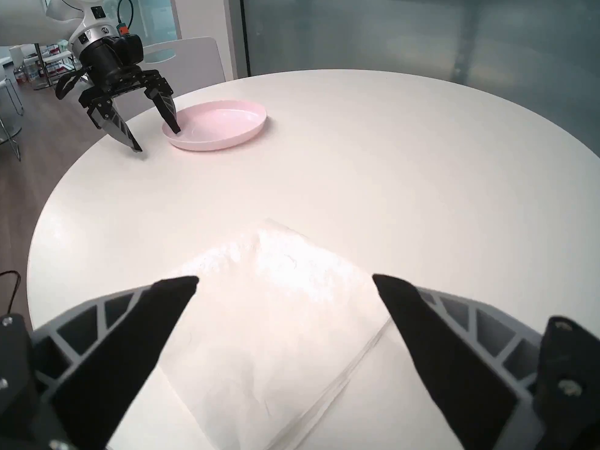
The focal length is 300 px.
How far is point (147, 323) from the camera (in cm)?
8.2
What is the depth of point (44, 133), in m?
2.669
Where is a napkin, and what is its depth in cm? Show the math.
Location: (277, 327)
Opposite edges: (181, 401), (365, 273)
Apparent span = sqrt((365 - 181)^2 + (401 - 273)^2) = 224 px
Actual span ≈ 17.9 cm
Depth = focal length * actual span / apparent span = 300 * 17.9 / 224 = 24.0 cm
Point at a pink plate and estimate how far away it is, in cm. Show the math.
Location: (220, 124)
Opposite edges: (163, 134), (266, 116)
Apparent span = sqrt((266 - 163)^2 + (134 - 116)^2) = 105 px
Actual span ≈ 18.3 cm
Depth = focal length * actual span / apparent span = 300 * 18.3 / 105 = 52.3 cm
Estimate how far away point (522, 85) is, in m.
0.669
